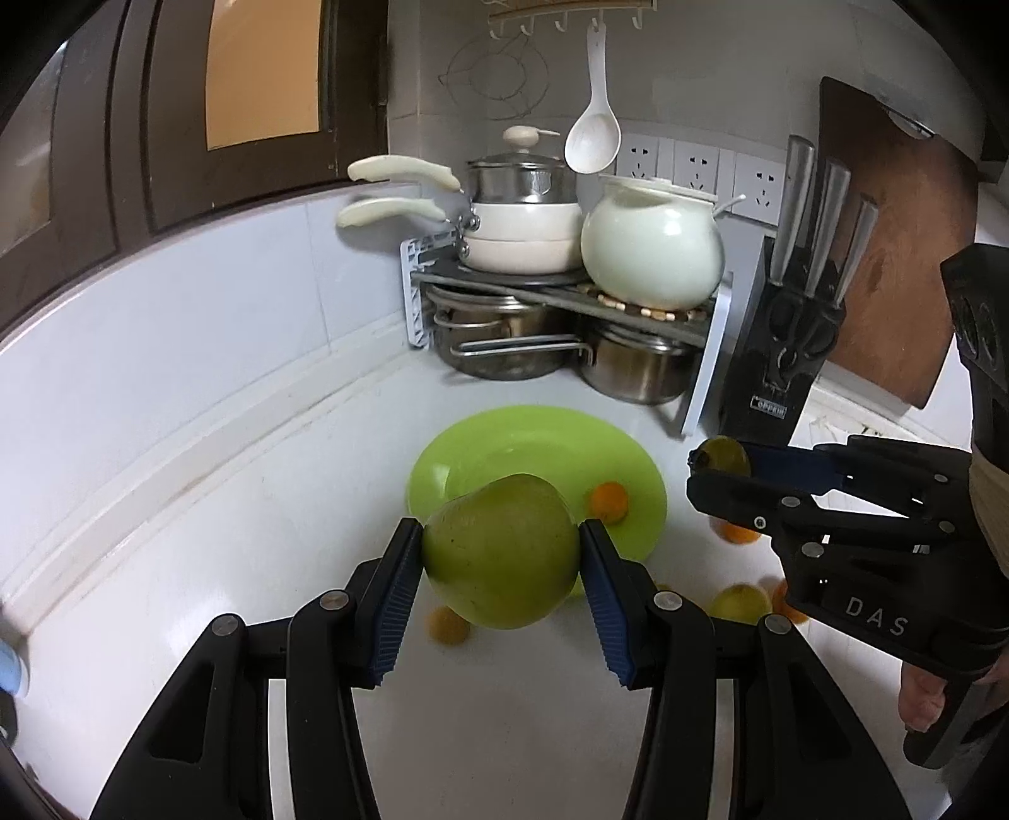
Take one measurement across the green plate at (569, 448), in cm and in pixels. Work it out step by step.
True size ≈ 22.4 cm
Opposite edges: (423, 452), (666, 496)
Size in the image = √((666 − 423)² + (496 − 452)²) = 247 px
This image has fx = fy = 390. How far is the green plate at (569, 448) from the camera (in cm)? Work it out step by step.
Depth = focal length × true size ÷ size in the image = 390 × 22.4 ÷ 247 = 35.4 cm
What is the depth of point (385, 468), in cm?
36.7
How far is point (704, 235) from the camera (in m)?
0.294
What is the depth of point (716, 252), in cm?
30.5
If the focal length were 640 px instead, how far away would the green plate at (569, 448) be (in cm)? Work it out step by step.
Depth = focal length × true size ÷ size in the image = 640 × 22.4 ÷ 247 = 58.0 cm
